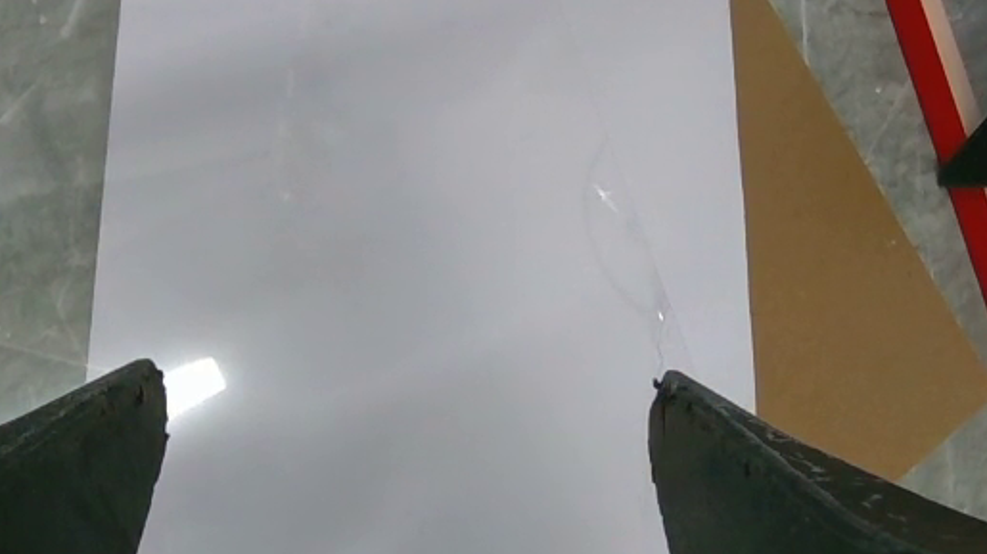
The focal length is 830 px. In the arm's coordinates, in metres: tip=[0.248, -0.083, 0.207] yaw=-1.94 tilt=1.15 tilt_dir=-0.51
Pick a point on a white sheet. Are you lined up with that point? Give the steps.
White sheet: at (422, 242)
Going straight down, the gripper lands at: (283, 441)
Error right in the image ≈ 0.055 m
Error up in the image ≈ 0.087 m
Image right, in the arm's axes = (cos(yaw), sin(yaw)) = (cos(-1.94), sin(-1.94)) = (-0.361, -0.933)
Image up, in the arm's axes = (-sin(yaw), cos(yaw)) = (0.933, -0.361)
Move = error right × image right + error up × image up = 0.055 × (-0.361, -0.933) + 0.087 × (0.933, -0.361) = (0.061, -0.083) m
New position = tip + move = (0.248, -0.083) + (0.061, -0.083) = (0.309, -0.166) m
Length of the move = √(0.061² + (-0.083)²) = 0.103 m
Lined up (within 0.02 m)? 0.103 ≥ 0.02, so no
